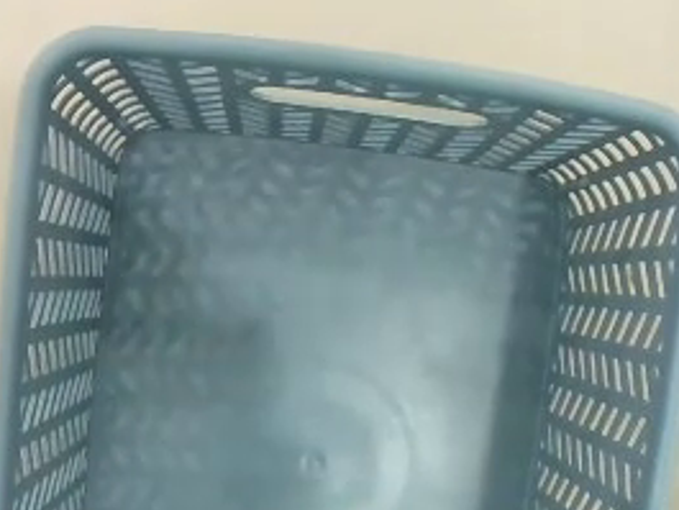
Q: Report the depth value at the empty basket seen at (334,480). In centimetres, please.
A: Estimated at 40cm.
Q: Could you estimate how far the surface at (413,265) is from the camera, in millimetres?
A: I'd say 406mm.
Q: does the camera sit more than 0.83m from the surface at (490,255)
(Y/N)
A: N.
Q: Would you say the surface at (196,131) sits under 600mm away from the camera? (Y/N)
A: Y.
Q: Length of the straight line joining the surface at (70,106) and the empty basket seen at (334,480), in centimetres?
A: Approximately 20cm.
